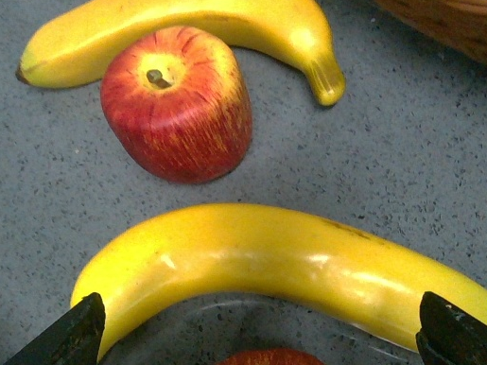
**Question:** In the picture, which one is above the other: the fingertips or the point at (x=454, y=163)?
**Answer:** the point at (x=454, y=163)

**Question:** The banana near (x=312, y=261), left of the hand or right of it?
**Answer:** right

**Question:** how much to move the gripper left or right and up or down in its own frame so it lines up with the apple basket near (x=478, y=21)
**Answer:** 103 millimetres to the right, 63 millimetres up

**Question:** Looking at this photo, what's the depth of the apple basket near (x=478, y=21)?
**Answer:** approx. 161 millimetres

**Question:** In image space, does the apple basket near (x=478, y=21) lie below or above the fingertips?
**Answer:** above

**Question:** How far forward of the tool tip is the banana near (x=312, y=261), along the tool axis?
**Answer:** approx. 44 millimetres

